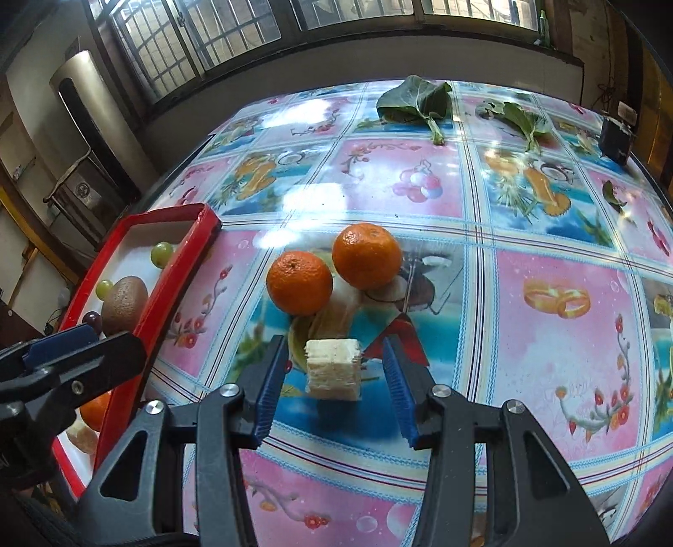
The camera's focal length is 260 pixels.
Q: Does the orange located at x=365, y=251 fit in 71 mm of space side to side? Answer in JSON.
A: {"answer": true}
